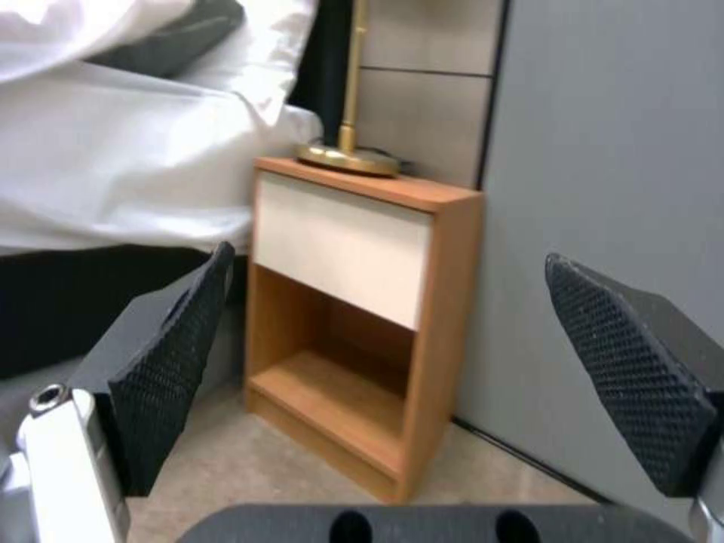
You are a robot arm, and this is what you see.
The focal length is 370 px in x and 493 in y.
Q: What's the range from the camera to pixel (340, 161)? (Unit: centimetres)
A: Estimated at 73.1 cm.
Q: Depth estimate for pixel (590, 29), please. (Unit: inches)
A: It's about 26.8 in away.
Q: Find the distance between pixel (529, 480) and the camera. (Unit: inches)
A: Roughly 29.4 in from the viewpoint.
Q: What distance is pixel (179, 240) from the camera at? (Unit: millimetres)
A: Depth: 681 mm.
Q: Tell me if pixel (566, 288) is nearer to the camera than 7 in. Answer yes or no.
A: Yes.
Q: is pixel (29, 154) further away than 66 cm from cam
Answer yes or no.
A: No.
